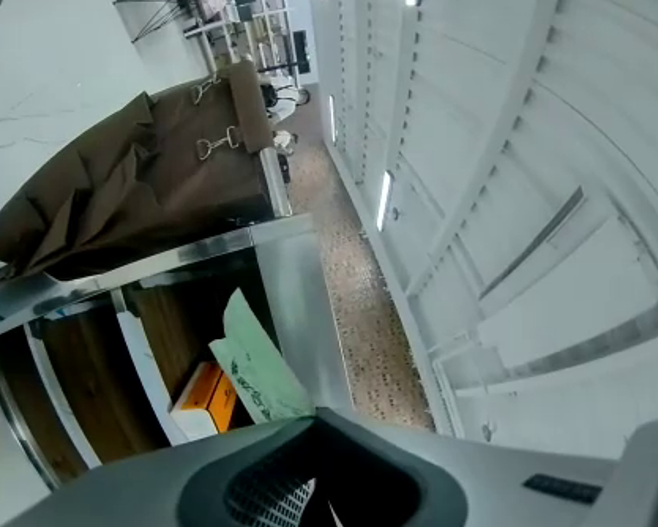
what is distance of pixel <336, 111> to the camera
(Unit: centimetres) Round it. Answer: 463 cm.
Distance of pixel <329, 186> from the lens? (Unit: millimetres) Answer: 5190 mm.
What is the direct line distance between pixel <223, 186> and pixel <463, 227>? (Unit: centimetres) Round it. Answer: 283 cm.
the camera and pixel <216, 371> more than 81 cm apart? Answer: No.
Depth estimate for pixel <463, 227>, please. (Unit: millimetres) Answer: 2567 mm.
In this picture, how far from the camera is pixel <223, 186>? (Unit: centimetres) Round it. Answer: 30 cm.
